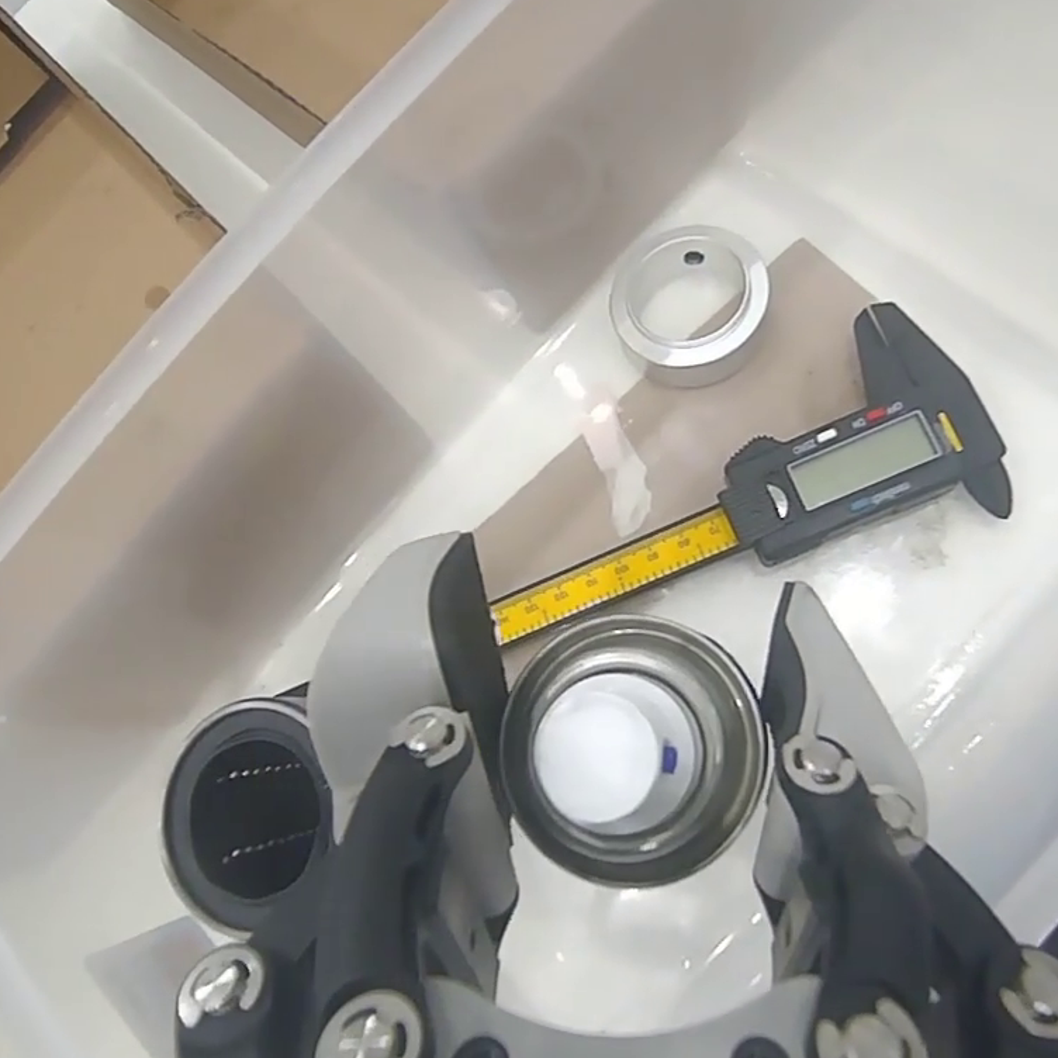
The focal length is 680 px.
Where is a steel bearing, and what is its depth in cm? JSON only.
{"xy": [740, 753], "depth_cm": 11.4}
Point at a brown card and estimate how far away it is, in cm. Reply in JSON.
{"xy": [778, 367], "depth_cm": 21.2}
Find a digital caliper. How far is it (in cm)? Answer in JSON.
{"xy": [801, 493], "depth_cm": 18.6}
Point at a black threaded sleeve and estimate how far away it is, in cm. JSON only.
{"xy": [249, 812], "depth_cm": 15.2}
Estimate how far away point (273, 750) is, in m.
0.151
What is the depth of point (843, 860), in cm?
8.0
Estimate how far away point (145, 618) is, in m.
0.179
